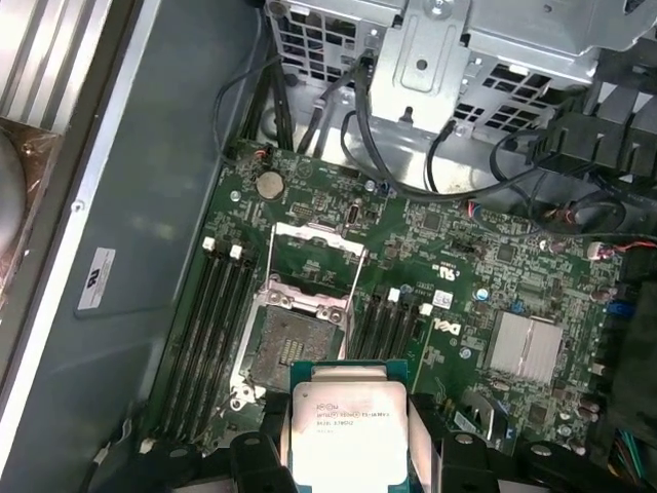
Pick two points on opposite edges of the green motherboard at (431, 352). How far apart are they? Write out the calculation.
Physical span ≈ 30.2 cm
Edges: (185, 285), (585, 395)
Span in the image = √((585 - 185)² + (395 - 285)²) = 415 px
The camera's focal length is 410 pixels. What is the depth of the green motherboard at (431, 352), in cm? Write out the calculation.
Distance = focal length × physical span / span in the image = 410 × 30.2 / 415 = 29.8 cm
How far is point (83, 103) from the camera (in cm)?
15.7
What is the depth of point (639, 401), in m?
0.248
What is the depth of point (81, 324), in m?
0.191
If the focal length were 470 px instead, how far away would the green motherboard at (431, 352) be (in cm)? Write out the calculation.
Distance = focal length × physical span / span in the image = 470 × 30.2 / 415 = 34.2 cm
